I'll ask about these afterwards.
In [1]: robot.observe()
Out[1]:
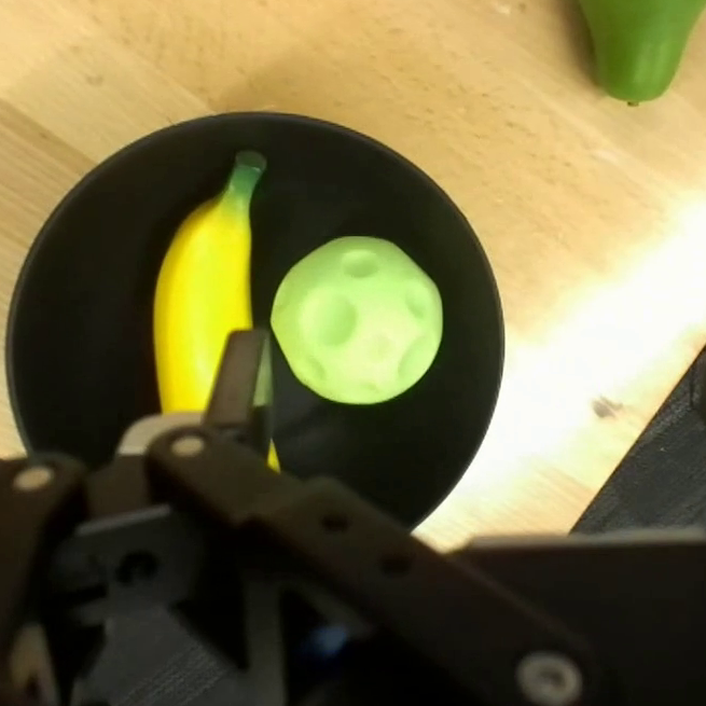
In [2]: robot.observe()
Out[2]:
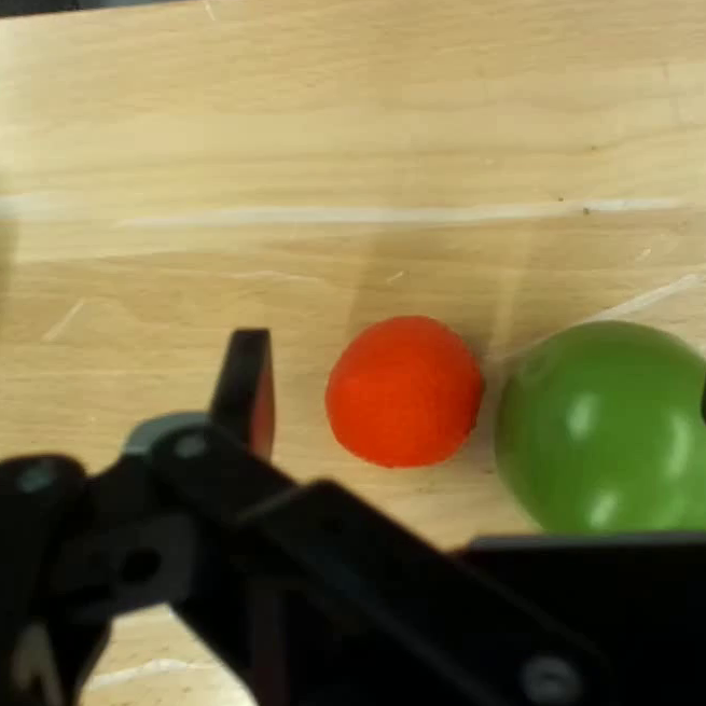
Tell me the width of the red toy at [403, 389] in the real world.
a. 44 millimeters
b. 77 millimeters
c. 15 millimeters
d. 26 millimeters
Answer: a
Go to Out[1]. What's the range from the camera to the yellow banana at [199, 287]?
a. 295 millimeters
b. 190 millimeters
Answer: a
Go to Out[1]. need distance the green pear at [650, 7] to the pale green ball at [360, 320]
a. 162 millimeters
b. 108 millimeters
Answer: a
